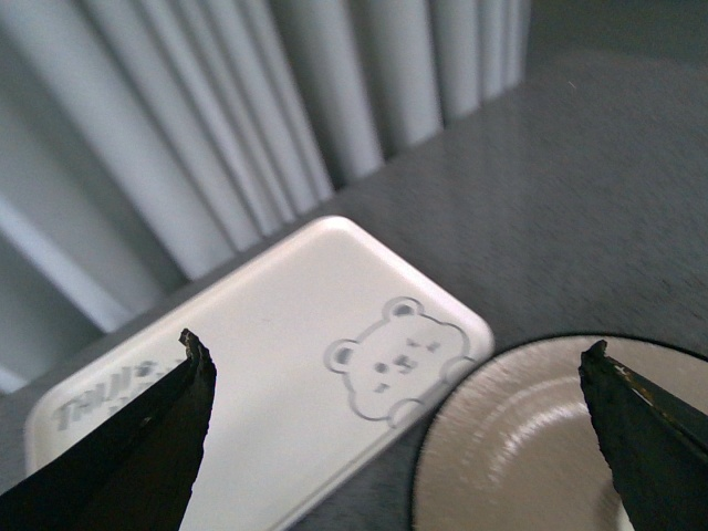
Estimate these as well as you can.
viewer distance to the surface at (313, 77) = 0.51 meters
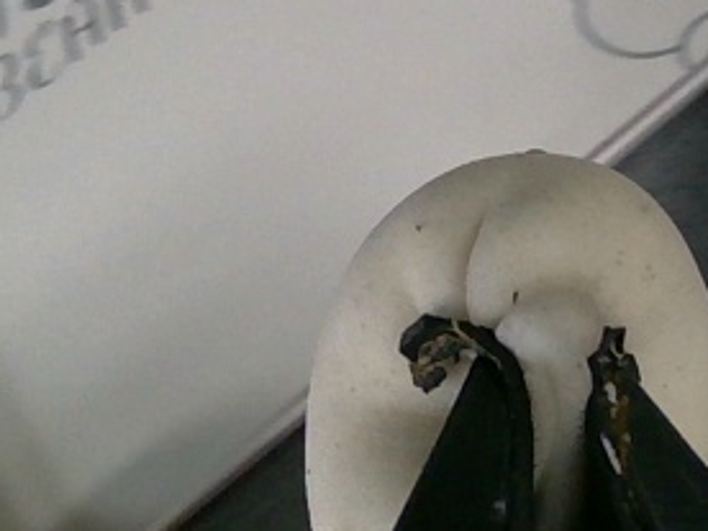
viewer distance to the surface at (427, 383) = 0.10 meters
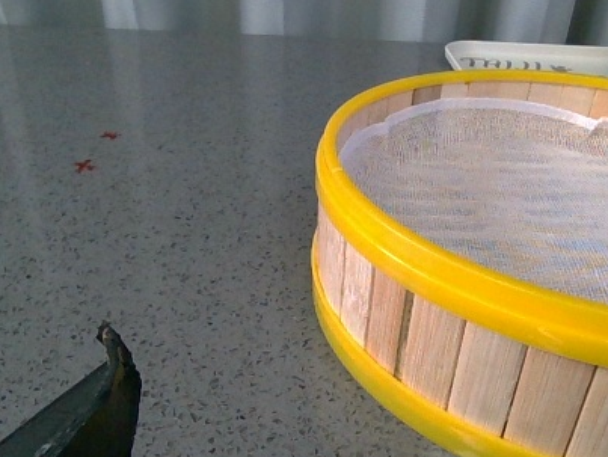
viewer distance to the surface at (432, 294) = 0.17 meters
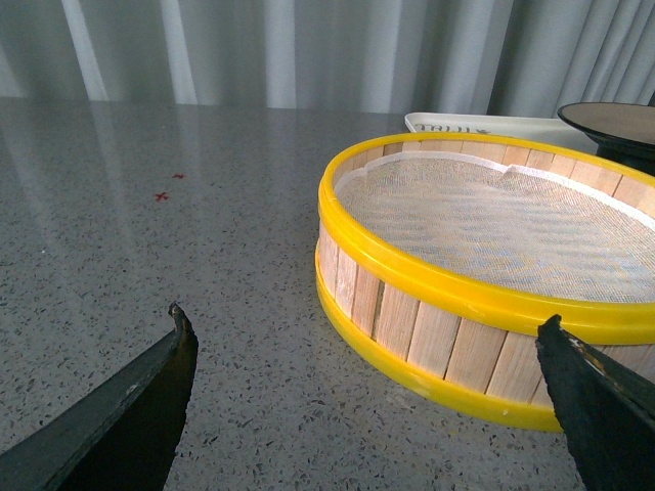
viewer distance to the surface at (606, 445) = 0.08 meters
